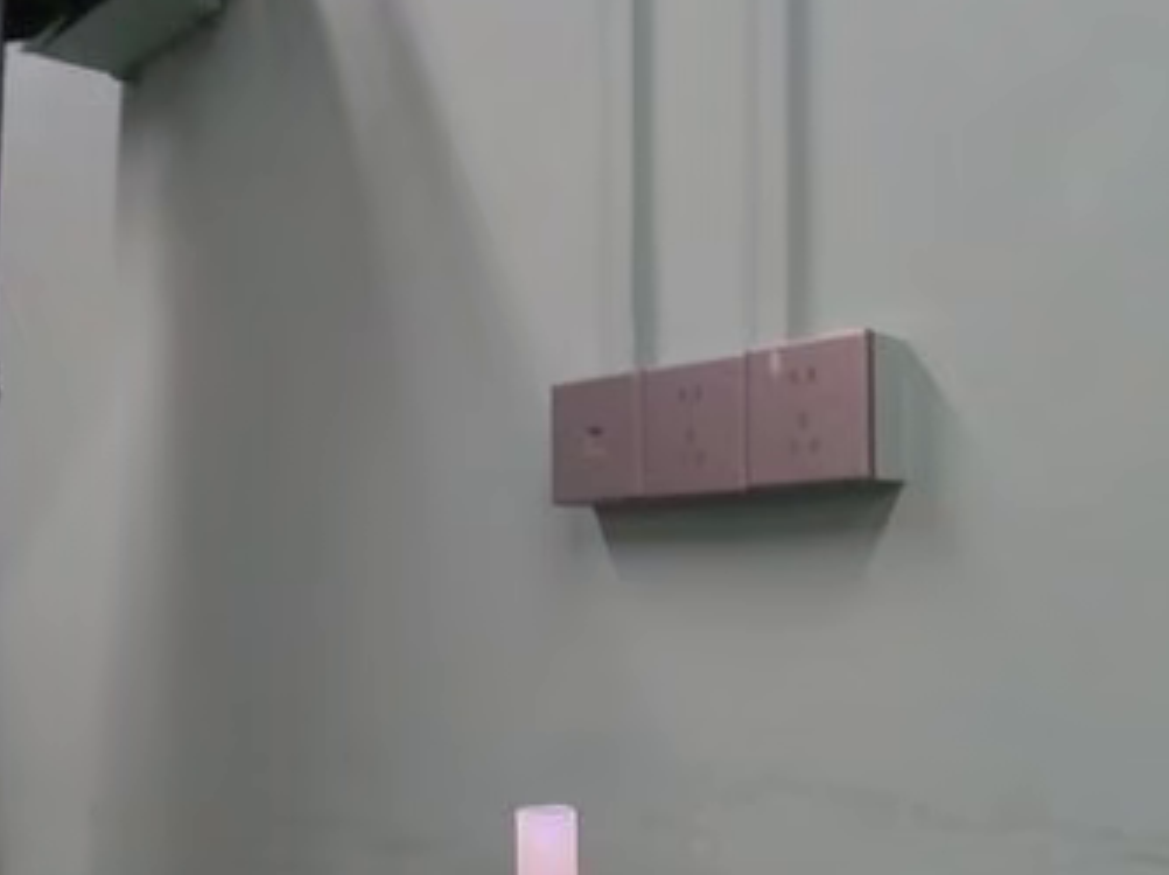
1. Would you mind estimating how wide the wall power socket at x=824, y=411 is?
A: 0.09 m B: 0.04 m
A
